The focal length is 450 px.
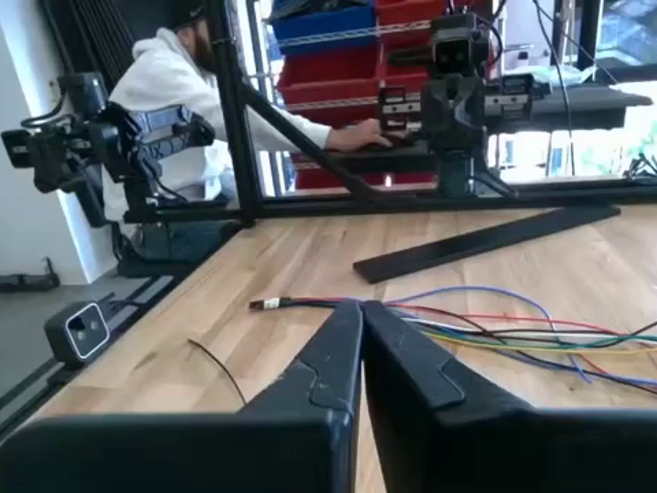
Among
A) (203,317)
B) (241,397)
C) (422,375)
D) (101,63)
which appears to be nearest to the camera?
(422,375)

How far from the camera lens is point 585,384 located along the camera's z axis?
1.083 feet

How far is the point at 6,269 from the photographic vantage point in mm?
2583

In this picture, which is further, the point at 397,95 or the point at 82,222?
the point at 82,222

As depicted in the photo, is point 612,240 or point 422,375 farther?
point 612,240

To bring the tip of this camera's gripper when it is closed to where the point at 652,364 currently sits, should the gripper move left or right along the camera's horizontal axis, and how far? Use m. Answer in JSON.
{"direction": "right", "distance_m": 0.239}

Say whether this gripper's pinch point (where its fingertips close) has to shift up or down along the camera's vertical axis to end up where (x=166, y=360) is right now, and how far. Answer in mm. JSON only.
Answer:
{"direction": "down", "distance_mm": 91}

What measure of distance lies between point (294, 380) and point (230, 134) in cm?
70.6

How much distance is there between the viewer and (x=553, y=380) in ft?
1.110

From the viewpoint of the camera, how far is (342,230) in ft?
2.303

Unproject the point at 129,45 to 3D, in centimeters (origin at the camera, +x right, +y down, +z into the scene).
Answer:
(-88.8, -89.4, 196.0)

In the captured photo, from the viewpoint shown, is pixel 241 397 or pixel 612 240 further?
pixel 612 240

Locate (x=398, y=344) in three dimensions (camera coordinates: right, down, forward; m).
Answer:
(0.013, 0.018, 0.080)

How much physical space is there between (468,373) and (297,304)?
1.418ft

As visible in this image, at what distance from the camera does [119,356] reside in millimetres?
438

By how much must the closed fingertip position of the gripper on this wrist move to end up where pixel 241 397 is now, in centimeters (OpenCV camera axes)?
(-8.0, 10.4, 25.1)

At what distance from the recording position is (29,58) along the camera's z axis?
2.082 m

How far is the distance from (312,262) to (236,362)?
22.0cm

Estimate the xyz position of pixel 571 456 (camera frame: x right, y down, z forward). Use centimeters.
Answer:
(1.9, 1.7, 3.5)

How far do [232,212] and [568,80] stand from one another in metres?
0.811

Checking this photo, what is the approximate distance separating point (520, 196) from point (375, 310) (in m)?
0.685

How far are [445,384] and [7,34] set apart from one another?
8.635 feet

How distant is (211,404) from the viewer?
357mm

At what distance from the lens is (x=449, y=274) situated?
0.519m

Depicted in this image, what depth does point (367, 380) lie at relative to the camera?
3.61 inches

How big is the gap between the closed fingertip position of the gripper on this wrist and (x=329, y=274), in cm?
44.9

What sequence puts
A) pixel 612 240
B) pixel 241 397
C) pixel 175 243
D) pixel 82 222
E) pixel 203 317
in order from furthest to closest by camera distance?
pixel 82 222 > pixel 175 243 > pixel 612 240 > pixel 203 317 > pixel 241 397
